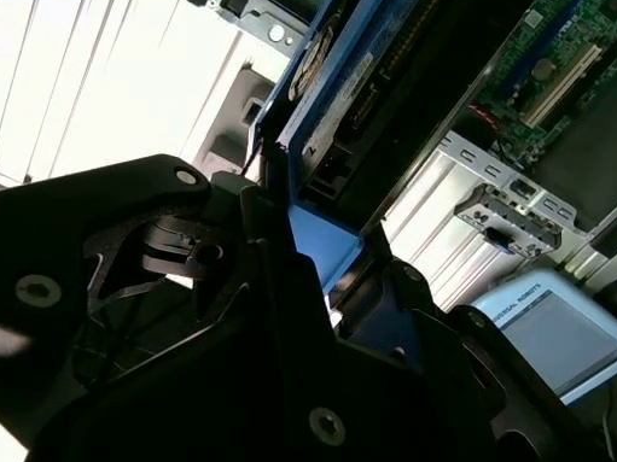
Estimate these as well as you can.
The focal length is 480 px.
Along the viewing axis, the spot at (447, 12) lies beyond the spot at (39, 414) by 5.5 centimeters.
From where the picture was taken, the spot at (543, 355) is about 62.8 centimeters away.
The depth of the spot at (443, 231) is 56.5 centimeters.
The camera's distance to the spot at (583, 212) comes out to 39.2 centimeters.
